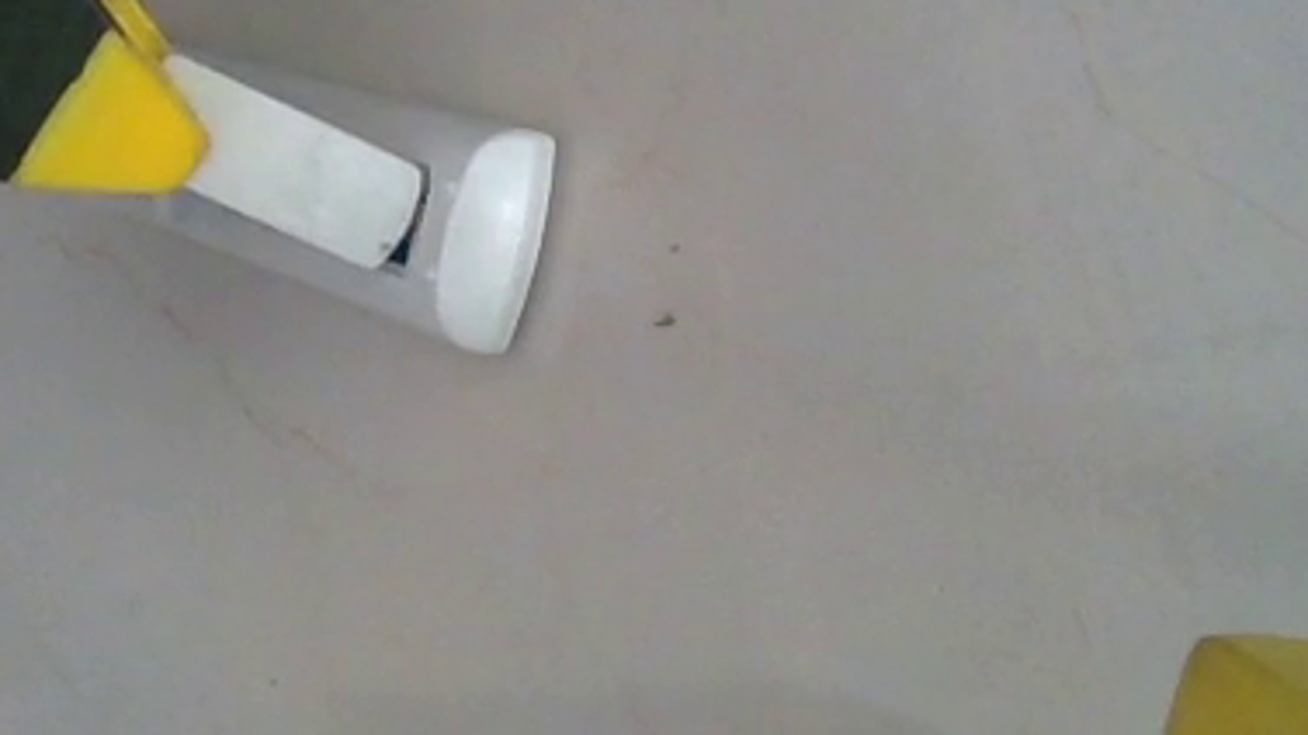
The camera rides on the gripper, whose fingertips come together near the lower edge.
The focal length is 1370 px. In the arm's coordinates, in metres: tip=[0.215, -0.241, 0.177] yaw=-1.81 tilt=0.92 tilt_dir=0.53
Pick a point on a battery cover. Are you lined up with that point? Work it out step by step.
Battery cover: at (293, 168)
Going straight down, the gripper lands at: (1186, 544)
Gap right in the picture: about -0.152 m
Gap up in the picture: about 0.073 m
Picture right, in the arm's axes = (cos(yaw), sin(yaw)) = (cos(-1.81), sin(-1.81)) = (-0.237, -0.972)
Picture up, in the arm's axes = (-sin(yaw), cos(yaw)) = (0.972, -0.237)
Move = gap right * picture right + gap up * picture up = -0.152 * (-0.237, -0.972) + 0.073 * (0.972, -0.237) = (0.107, 0.130) m
Goal = tip + move = (0.215, -0.241) + (0.107, 0.130) = (0.322, -0.111) m
Distance to move = sqrt(0.107^2 + 0.130^2) = 0.168 m
Lined up (within 0.02 m)? 0.168 >= 0.02, so no
